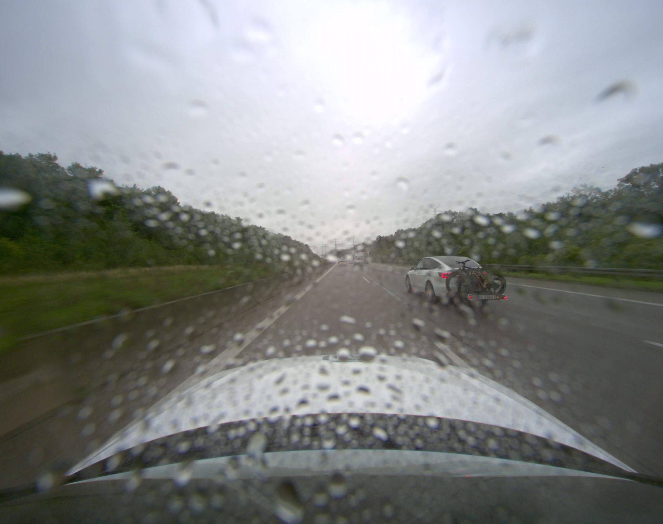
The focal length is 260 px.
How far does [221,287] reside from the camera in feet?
22.8

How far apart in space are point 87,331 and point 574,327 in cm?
836

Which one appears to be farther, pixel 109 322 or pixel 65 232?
pixel 65 232

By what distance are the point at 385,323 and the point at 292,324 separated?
2235mm

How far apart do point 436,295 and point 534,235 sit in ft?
74.6

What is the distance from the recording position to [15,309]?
2995 millimetres

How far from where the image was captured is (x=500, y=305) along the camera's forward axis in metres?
4.91

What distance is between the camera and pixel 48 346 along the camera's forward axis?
2856mm

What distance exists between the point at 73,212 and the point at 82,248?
1239 cm

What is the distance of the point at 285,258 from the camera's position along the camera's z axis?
19184 mm

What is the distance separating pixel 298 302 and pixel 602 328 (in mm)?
7859

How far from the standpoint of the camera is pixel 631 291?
31.9 feet

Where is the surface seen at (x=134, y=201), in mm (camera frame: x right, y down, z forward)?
(-37159, -11380, 49649)

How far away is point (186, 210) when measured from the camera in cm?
7405

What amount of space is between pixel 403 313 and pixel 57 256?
43158mm

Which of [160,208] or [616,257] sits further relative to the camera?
[160,208]

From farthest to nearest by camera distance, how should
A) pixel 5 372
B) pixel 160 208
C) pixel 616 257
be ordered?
pixel 160 208
pixel 616 257
pixel 5 372

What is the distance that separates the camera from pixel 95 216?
48322mm

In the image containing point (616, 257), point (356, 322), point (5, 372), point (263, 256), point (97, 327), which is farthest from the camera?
point (616, 257)

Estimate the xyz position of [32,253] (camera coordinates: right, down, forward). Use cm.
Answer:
(-3239, -93, 2891)

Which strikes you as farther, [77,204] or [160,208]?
[160,208]

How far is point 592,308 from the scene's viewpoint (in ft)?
23.1

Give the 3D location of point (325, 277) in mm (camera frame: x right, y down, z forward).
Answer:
(-458, 1341, 21973)
